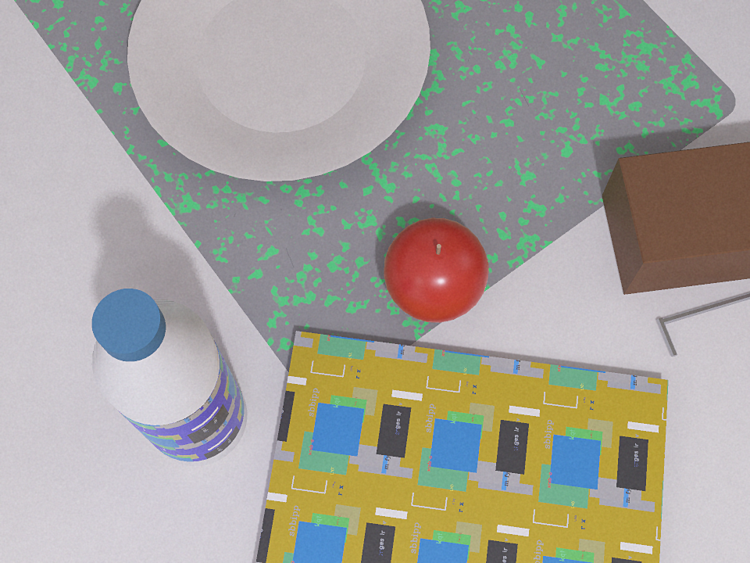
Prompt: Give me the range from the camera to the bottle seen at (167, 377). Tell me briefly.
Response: The bottle seen at (167, 377) sits 49.7cm from the camera.

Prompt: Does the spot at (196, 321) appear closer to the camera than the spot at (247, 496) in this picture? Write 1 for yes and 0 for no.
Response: 1

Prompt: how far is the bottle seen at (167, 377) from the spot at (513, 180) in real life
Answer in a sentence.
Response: The direct distance between the spot at (513, 180) and the bottle seen at (167, 377) works out to 29.4cm.

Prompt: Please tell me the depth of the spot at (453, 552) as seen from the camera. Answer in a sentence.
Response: In this image, the depth of the spot at (453, 552) is roughly 60.5cm.

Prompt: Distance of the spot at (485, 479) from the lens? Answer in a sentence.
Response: The spot at (485, 479) has a depth from the camera of 61.9cm.

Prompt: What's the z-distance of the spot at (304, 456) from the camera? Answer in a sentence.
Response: The distance from the camera to the spot at (304, 456) is 62.5cm.

